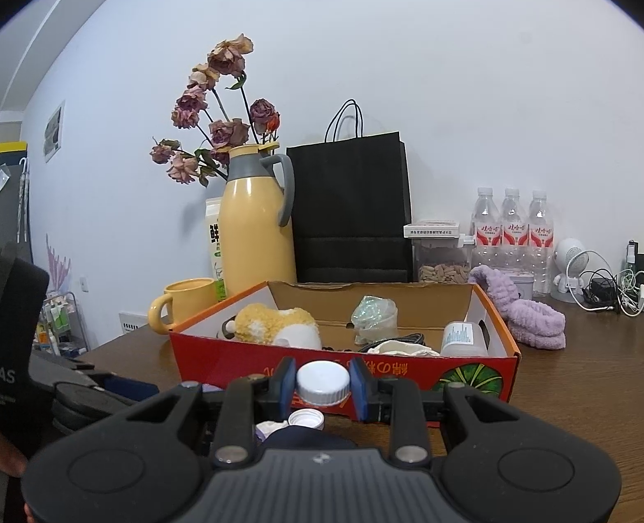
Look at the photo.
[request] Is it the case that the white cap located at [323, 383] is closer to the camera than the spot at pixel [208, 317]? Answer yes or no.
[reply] yes
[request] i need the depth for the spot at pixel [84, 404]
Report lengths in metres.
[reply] 0.102 m
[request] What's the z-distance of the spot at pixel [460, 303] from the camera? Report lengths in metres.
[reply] 0.401 m
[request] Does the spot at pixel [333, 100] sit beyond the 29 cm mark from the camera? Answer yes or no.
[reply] yes
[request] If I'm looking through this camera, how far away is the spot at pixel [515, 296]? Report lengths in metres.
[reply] 0.406 m
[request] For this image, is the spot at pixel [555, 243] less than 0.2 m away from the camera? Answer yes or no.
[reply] no
